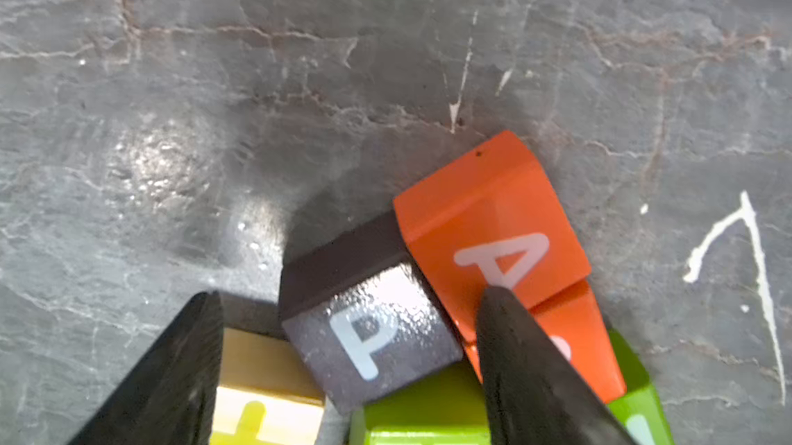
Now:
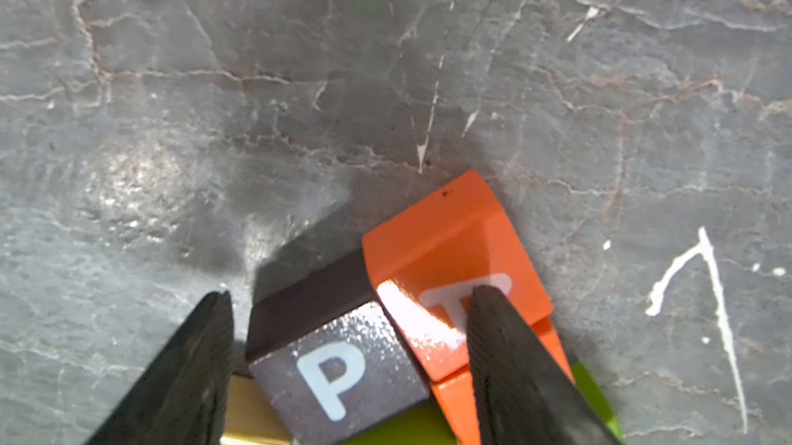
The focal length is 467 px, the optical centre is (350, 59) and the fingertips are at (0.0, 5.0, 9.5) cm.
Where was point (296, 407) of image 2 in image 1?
[329, 365]
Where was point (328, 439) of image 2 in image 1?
[360, 398]
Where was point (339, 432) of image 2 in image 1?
[372, 392]
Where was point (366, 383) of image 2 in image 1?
[398, 343]
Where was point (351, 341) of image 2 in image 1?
[384, 301]
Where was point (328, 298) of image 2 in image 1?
[360, 258]
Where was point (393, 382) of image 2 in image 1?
[426, 342]
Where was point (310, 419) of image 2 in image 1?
[342, 378]
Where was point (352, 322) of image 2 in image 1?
[384, 282]
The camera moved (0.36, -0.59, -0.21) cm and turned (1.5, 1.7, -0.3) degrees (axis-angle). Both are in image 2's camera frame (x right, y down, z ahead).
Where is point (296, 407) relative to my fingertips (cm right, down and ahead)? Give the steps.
Same point in image 1: (329, 365)
Lens distortion: small, but non-square pixels can throw off triangulation
Depth ~ 9.9 cm
Right of the camera ~ -1.1 cm
Down from the camera ~ 6.9 cm
Offset = (right, down, depth) - fingertips = (-1.1, 6.9, 9.9) - (0.0, 5.0, 9.5) = (-1.1, 1.9, 0.4) cm
Between the fingers? no
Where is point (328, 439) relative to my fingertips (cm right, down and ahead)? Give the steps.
Same point in image 1: (360, 398)
Lens distortion: small, but non-square pixels can throw off triangulation
Depth ~ 10.2 cm
Right of the camera ~ -0.5 cm
Down from the camera ~ 7.8 cm
Offset = (right, down, depth) - fingertips = (-0.5, 7.8, 10.2) - (0.0, 5.0, 9.5) = (-0.5, 2.8, 0.7) cm
Between the fingers? no
